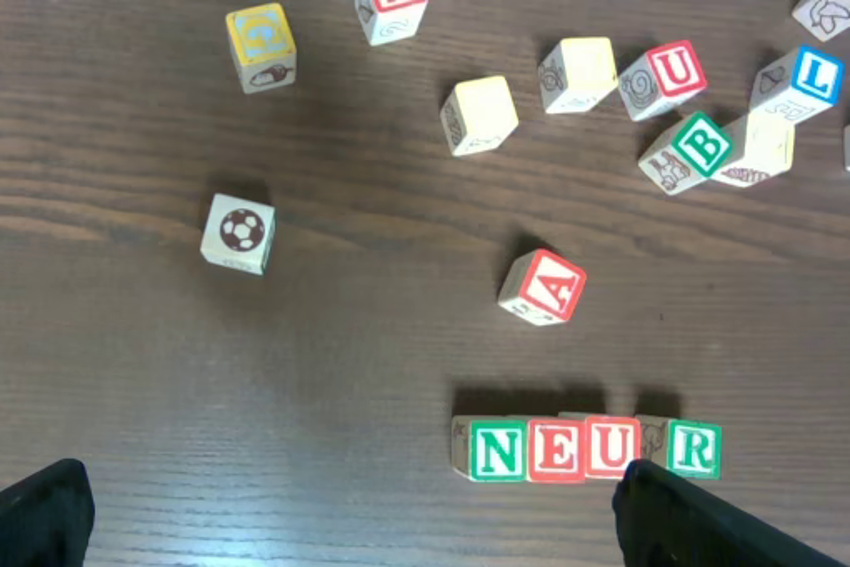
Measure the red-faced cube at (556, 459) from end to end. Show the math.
Physical size ≈ 3.1 cm
Opposite edges: (556, 419), (556, 482)
Apparent size = 482 - 419 = 63 px
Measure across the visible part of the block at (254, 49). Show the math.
Physical size ≈ 3.2 cm
Opposite edges: (232, 55), (292, 40)
Apparent size = √((292 - 232)² + (55 - 40)²) = 62 px
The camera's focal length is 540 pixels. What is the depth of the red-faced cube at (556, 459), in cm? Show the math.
Distance from the camera = focal length · physical size / apparent size = 540 · 3.1 / 63 = 26.6 cm
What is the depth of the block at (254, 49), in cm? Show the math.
Distance from the camera = focal length · physical size / apparent size = 540 · 3.2 / 62 = 27.9 cm
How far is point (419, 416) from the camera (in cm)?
29.3
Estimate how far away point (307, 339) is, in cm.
29.1
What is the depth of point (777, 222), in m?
0.335
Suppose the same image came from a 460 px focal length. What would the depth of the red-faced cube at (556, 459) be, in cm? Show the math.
Distance from the camera = focal length · physical size / apparent size = 460 · 3.1 / 63 = 22.6 cm
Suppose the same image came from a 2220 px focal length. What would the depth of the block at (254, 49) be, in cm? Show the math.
Distance from the camera = focal length · physical size / apparent size = 2220 · 3.2 / 62 = 114.6 cm
